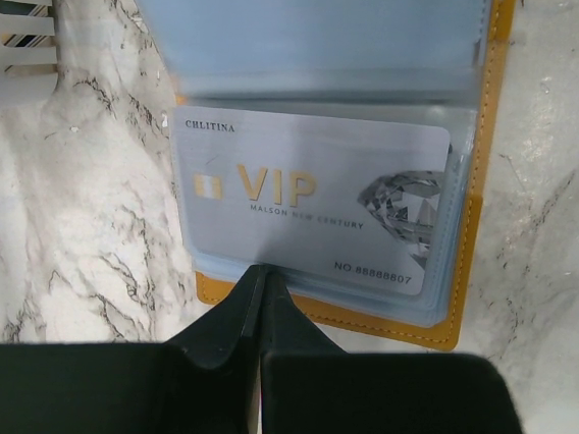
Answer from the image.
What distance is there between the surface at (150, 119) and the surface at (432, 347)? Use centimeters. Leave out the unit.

14

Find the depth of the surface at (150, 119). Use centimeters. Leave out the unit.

15

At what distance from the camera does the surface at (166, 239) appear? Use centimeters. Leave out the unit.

17

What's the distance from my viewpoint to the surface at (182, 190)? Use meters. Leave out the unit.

0.15

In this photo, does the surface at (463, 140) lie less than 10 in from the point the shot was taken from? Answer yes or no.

yes

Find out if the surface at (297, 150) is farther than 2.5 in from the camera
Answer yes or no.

yes

